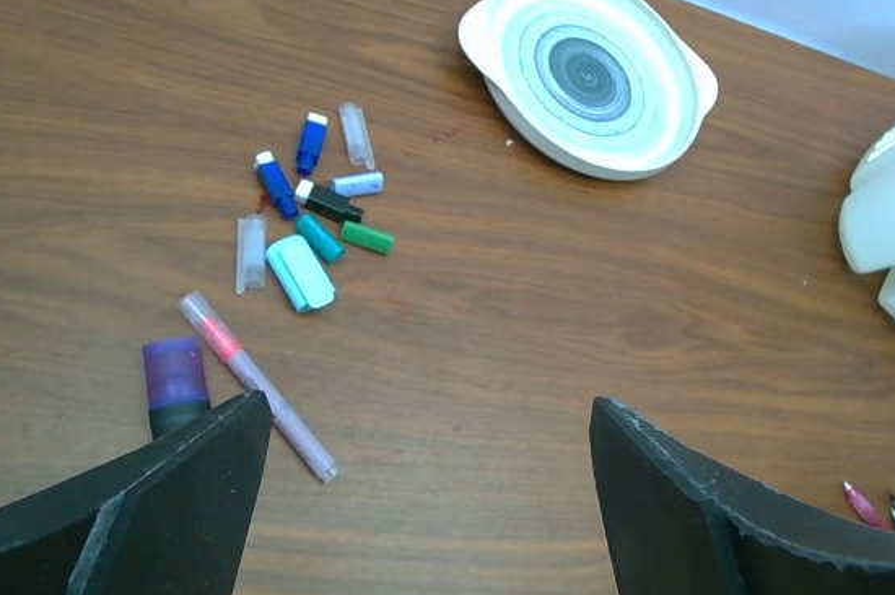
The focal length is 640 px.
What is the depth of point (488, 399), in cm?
37.2
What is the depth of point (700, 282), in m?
0.465
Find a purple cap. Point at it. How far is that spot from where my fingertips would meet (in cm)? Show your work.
Where the fingertips would meet: pixel (427, 409), depth ≈ 14.8 cm
Purple cap: pixel (176, 379), depth ≈ 30.0 cm
Forward = object depth - fingertip depth = 30.0 - 14.8 = 15.2 cm
Right of the fingertips ≈ -12.8 cm
Down from the fingertips ≈ 1.1 cm
Distance = √(forward² + right² + down²) = √(15.2² + (-12.8)² + 1.1²) = 19.9 cm
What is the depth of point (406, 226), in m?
0.392
